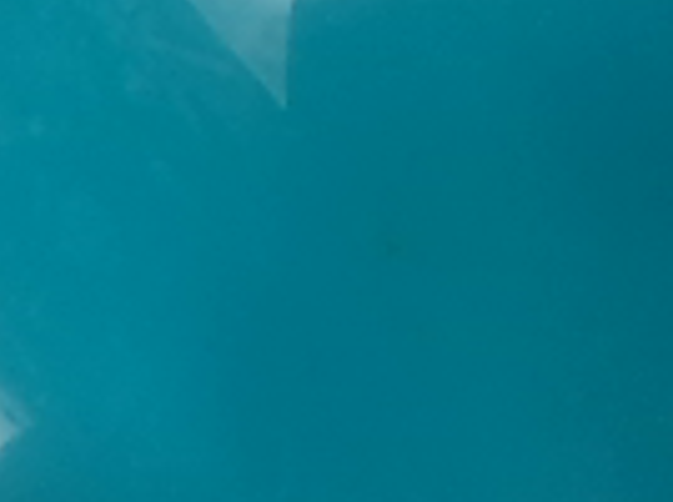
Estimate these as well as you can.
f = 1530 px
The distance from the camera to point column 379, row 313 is 9.8 cm.
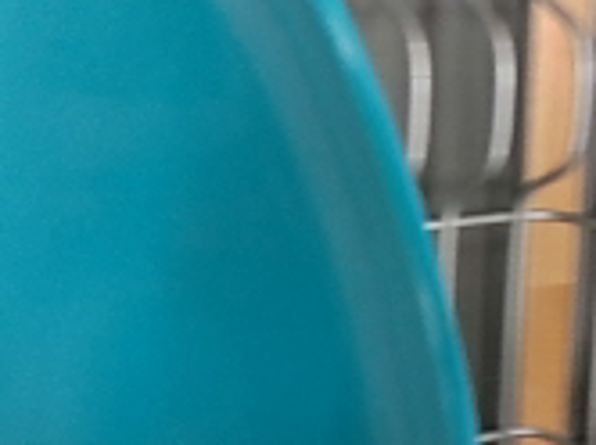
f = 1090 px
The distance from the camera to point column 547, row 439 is 40.9 cm.
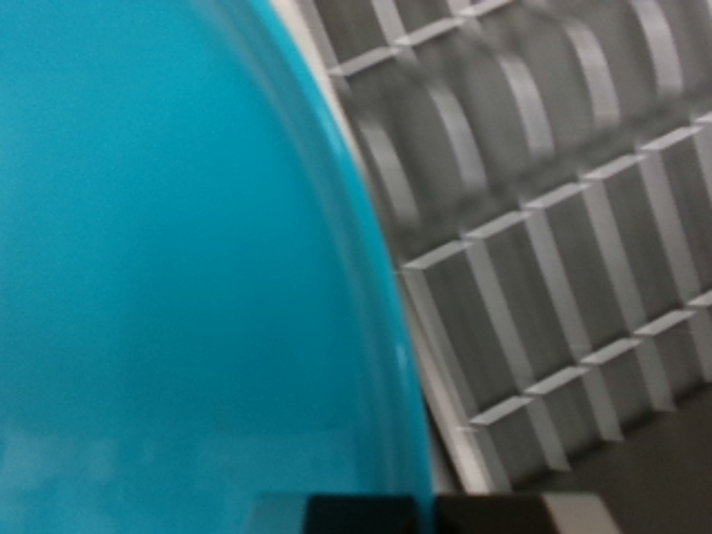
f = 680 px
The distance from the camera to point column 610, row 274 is 34.3 cm.
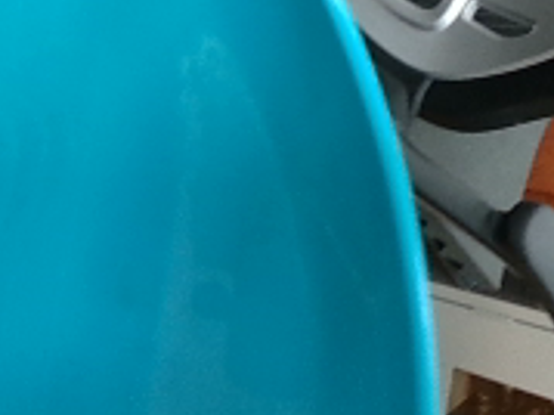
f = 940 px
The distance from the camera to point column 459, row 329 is 189.1 cm.
